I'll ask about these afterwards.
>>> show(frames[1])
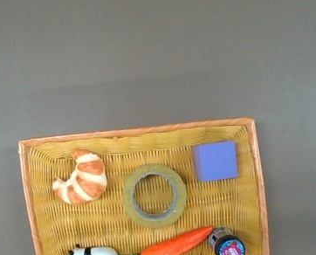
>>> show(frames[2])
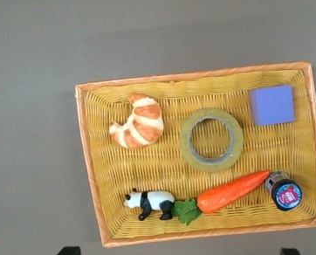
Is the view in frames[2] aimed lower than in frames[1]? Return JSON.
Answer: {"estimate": "yes"}
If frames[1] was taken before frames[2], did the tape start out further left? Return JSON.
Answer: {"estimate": "yes"}
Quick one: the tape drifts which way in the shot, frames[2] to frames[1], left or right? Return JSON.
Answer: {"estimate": "left"}
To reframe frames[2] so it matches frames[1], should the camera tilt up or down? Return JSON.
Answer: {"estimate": "up"}
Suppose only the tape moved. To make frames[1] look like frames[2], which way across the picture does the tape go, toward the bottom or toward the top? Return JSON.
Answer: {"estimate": "toward the top"}
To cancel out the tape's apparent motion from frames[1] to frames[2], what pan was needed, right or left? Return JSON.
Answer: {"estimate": "right"}
